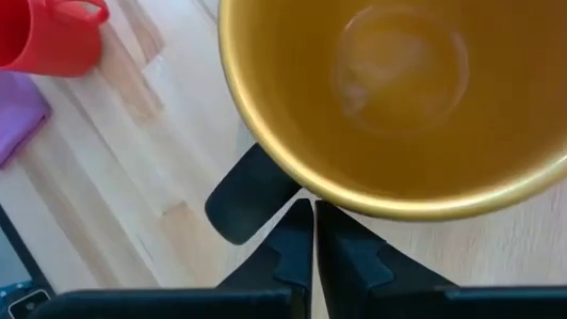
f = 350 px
Of point <210, 276> and point <458, 227>, which one is farther from the camera? point <210, 276>
Point <152, 66> is how far from the camera? Answer in mm. 371
State how much farther from the camera point <2, 286> is than point <338, 49>. Answer in mm. 313
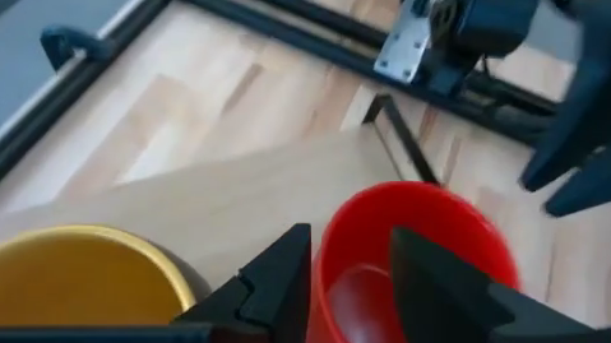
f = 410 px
Of point <328, 111> and point <565, 31>, which one is farther from the camera? point <565, 31>
Point <116, 32> is how far from the camera? Answer in mm. 488
State how much farther from the camera point <481, 92> is than point <596, 269>. Answer in mm. 80
